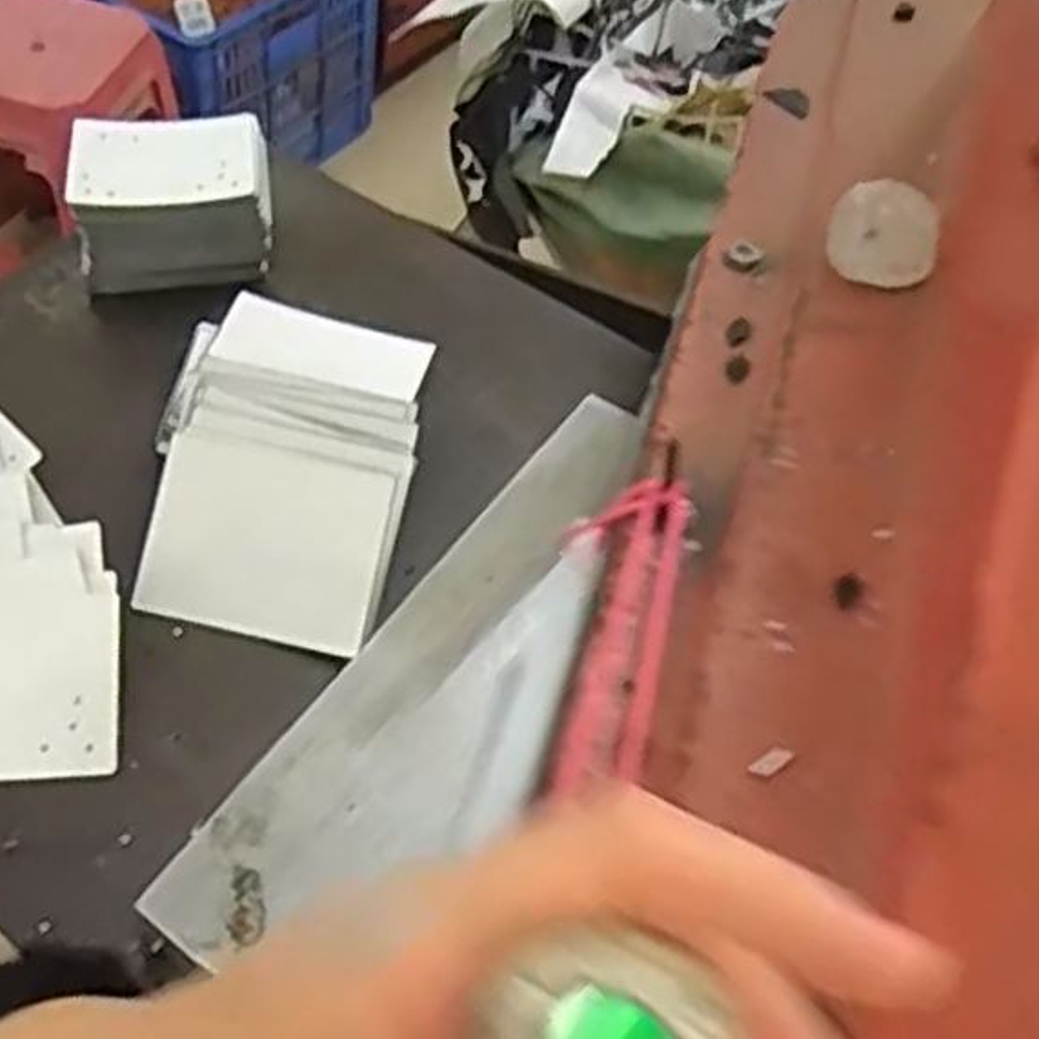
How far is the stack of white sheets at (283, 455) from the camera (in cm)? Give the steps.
Edges: (322, 317), (239, 636)
Physical size ≈ 15.8 cm
Size in pixels = sqrt((322 - 239)^2 + (636 - 317)^2) = 330 px
Focal length ≈ 1230 px
Distance from the camera = focal length * physical size / size in pixels = 1230 * 15.8 / 330 = 58.9 cm
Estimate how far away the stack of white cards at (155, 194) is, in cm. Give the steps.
Edges: (65, 204), (272, 204)
Physical size ≈ 11.7 cm
Size in pixels = 272 - 65 = 207 px
Distance from the camera = focal length * physical size / size in pixels = 1230 * 11.7 / 207 = 69.5 cm
